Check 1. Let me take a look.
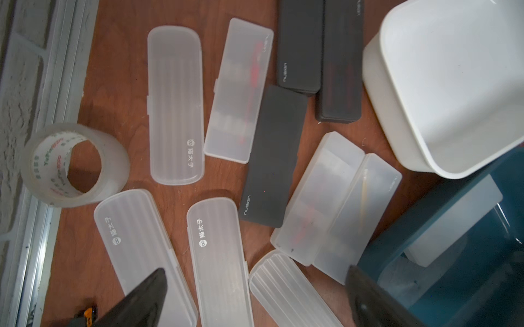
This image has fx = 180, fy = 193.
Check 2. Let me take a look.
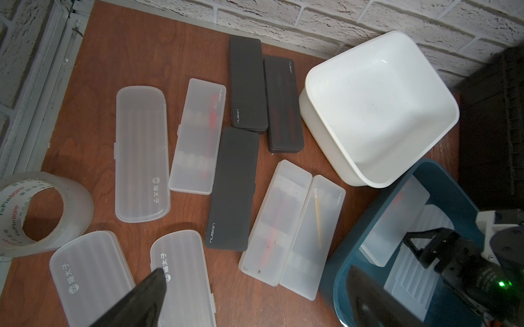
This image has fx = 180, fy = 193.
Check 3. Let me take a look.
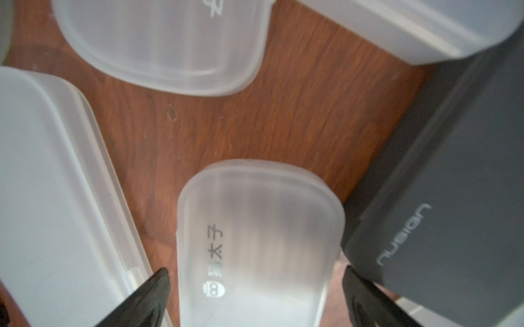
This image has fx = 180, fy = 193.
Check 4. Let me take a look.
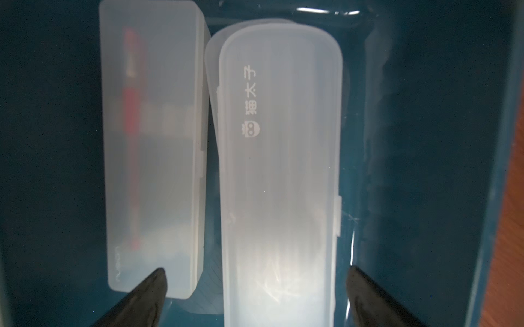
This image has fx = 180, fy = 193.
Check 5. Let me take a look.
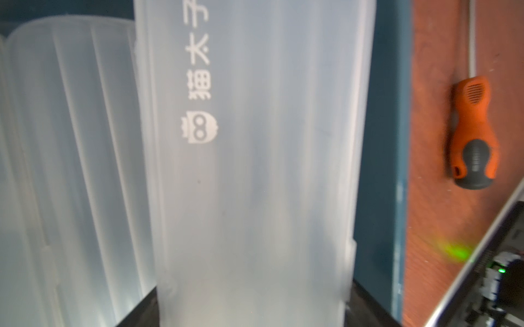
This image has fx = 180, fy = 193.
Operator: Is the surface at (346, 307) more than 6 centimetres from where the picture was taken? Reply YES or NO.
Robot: YES
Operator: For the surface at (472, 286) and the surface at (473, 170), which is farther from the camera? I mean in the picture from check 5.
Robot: the surface at (472, 286)
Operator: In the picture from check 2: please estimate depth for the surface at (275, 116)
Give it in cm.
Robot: 36.6 centimetres
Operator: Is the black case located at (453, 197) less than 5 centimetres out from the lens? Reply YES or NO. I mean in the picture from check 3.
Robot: NO
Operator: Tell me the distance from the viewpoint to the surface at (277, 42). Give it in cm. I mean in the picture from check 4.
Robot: 11.5 centimetres
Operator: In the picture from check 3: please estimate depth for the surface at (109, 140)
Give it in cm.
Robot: 8.9 centimetres
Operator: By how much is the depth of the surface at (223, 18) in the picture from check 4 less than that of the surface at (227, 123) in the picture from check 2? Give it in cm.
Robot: 21.5 centimetres
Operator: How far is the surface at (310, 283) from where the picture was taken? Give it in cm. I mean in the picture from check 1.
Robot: 31.4 centimetres
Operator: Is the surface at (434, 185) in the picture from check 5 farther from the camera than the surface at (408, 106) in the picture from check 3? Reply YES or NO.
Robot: YES
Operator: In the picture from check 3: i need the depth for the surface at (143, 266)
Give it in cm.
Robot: 10.8 centimetres
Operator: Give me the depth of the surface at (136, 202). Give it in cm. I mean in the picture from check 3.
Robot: 9.8 centimetres
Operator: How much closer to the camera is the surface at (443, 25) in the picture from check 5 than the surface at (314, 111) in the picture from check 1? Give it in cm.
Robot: 13.9 centimetres
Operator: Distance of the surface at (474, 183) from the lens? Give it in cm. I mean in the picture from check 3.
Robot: 6.1 centimetres
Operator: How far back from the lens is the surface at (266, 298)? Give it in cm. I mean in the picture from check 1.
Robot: 30.1 centimetres
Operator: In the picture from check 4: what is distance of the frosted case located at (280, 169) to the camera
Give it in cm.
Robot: 12.4 centimetres
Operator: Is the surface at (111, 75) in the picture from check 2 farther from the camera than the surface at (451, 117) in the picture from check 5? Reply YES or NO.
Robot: YES
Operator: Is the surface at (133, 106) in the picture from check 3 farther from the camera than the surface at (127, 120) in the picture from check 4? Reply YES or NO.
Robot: NO
